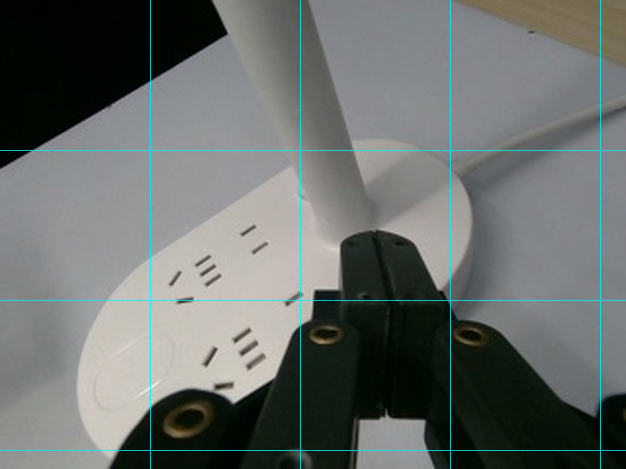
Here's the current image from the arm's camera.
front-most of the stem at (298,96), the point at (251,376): the stem at (298,96)
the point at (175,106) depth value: 32.9 cm
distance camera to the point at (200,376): 16.0 cm
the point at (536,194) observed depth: 19.5 cm
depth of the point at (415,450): 15.1 cm
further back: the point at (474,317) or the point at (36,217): the point at (36,217)
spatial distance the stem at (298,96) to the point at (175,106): 24.2 cm
